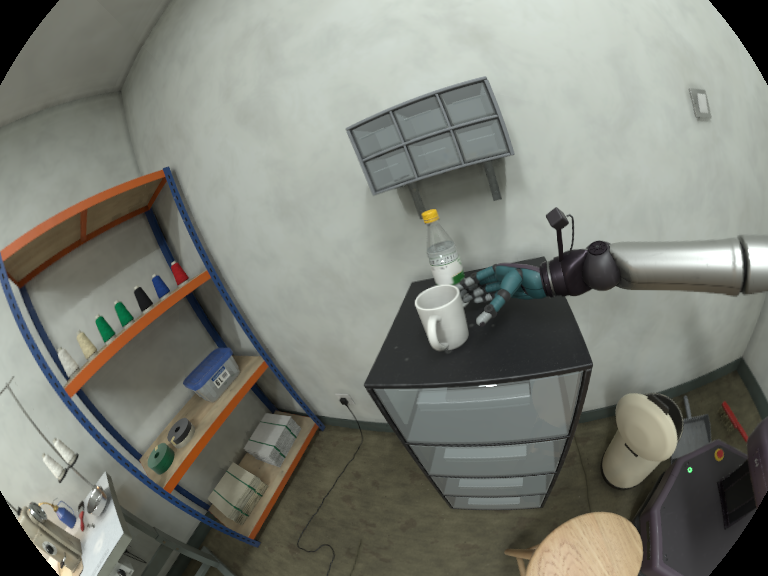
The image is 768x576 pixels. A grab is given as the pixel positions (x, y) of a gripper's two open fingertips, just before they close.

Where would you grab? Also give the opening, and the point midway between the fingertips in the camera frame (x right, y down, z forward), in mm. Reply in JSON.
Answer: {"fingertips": [[424, 333], [469, 308]], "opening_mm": 90, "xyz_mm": [106, 54, 421]}

